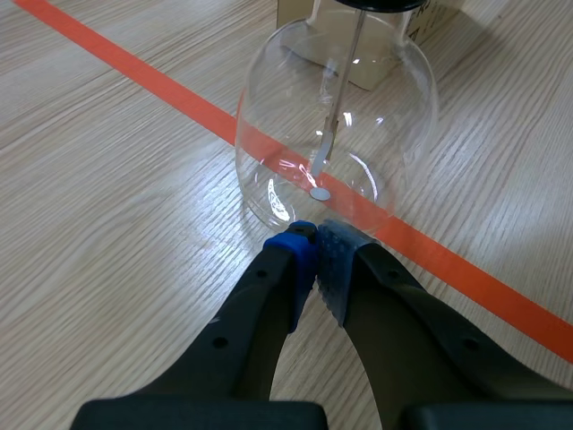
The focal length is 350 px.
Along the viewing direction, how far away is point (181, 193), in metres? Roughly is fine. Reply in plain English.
Measured from the camera, point (181, 193) is 0.20 m away.
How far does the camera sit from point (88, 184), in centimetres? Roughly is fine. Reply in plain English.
The depth of point (88, 184) is 20 cm.
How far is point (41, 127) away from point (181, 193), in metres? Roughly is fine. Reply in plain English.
The actual distance between point (41, 127) and point (181, 193) is close to 0.11 m.
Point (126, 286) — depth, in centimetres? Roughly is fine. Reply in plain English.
The depth of point (126, 286) is 17 cm.
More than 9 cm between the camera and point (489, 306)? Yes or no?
Yes
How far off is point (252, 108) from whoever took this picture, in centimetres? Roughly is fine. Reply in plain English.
Point (252, 108) sits 15 cm from the camera.
